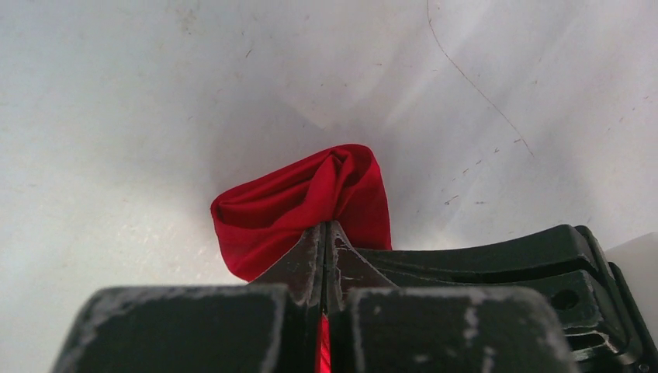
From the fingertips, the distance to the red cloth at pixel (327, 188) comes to 19 mm.
